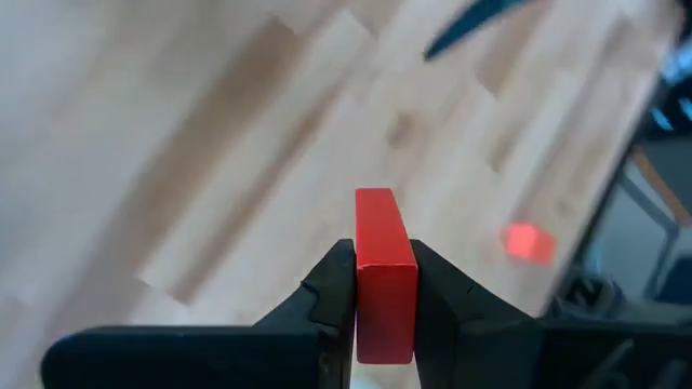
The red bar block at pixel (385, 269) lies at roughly 8.2 cm from the camera.
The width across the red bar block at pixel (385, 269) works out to 1.5 cm.
